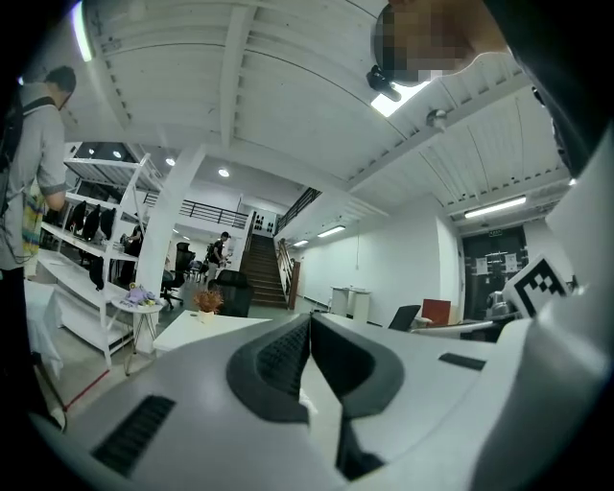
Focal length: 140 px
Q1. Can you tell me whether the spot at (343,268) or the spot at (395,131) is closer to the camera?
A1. The spot at (395,131).

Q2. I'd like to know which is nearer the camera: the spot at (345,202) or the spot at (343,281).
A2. The spot at (345,202).

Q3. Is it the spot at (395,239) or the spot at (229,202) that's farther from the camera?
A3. The spot at (229,202).

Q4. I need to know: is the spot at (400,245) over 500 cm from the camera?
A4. No.

